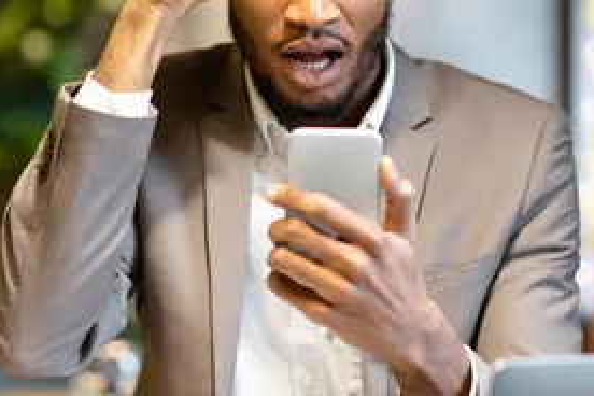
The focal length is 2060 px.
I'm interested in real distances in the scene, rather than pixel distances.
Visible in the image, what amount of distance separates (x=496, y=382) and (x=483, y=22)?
6.13m

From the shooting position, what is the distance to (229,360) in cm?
244

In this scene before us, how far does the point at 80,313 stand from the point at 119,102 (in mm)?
255

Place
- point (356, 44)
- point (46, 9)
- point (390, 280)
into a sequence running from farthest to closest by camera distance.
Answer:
1. point (46, 9)
2. point (356, 44)
3. point (390, 280)

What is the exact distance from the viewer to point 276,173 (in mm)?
2582

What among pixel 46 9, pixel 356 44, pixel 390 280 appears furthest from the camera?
pixel 46 9

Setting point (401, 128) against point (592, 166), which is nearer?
point (401, 128)

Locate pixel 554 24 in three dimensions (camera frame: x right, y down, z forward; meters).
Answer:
(0.99, -0.66, 7.88)

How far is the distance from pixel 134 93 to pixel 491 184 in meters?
0.48

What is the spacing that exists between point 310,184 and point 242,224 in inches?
21.6

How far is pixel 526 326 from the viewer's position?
2454 millimetres

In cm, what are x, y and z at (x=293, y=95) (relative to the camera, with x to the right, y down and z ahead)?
(0, -12, 250)

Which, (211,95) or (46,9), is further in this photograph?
(46,9)

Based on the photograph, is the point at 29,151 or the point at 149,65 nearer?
the point at 149,65

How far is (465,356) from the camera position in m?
2.19

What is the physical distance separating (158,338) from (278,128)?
0.99 ft

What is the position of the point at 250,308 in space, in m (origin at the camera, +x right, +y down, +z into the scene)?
(-0.06, 0.14, 2.53)

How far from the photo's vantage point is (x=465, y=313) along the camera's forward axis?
2482mm

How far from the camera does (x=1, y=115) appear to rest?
24.5 ft

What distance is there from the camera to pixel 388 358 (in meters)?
2.12

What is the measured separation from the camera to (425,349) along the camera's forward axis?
2.12 meters

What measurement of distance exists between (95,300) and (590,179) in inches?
212

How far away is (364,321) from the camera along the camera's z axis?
6.74ft
